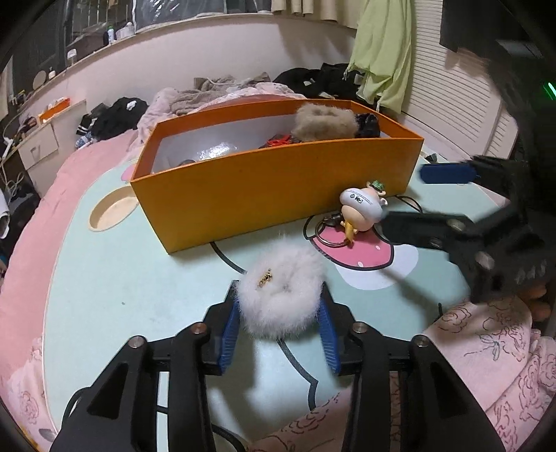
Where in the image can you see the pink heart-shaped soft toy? I don't see any pink heart-shaped soft toy in this image.
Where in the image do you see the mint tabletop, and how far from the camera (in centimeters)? (115, 278), 14 cm
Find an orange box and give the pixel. (271, 187)
